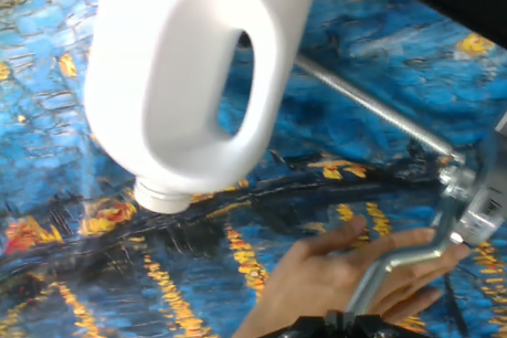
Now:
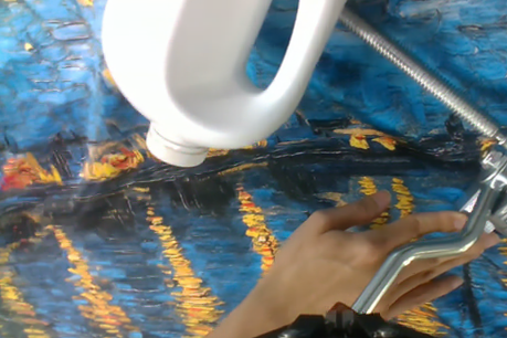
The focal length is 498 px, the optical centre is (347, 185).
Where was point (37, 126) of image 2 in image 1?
[35, 190]
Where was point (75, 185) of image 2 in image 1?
[75, 241]
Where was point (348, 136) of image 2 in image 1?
[321, 168]
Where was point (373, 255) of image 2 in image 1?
[352, 276]
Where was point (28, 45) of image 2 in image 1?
[21, 117]
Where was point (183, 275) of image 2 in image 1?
[184, 317]
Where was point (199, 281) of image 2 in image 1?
[199, 321]
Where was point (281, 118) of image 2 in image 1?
[253, 159]
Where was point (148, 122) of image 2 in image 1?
[134, 176]
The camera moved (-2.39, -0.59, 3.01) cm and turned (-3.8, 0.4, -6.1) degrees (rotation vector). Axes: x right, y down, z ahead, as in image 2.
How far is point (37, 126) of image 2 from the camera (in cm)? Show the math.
Same point in image 1: (35, 190)
Lens distortion: small
With the camera's turn undone = (35, 190) rotated by (3.8, -0.4, 6.1) degrees = (32, 123)
Shift in x = 32 - 37 = -5 px, too small to triangulate
Depth by eye ≈ 48.8 cm
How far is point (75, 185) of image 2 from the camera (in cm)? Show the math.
Same point in image 1: (75, 241)
Lens distortion: small
With the camera's turn undone = (75, 241) rotated by (3.8, -0.4, 6.1) degrees = (69, 179)
Shift in x = 69 - 75 = -6 px, too small to triangulate
Depth by eye ≈ 51.3 cm
